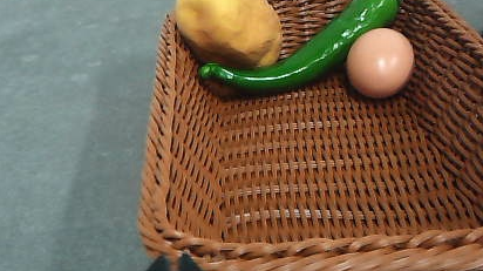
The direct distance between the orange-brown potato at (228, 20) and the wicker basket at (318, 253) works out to 8 in.
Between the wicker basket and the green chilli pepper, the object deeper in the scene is the green chilli pepper.
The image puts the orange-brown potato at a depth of 14 in.
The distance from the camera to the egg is 14 in.
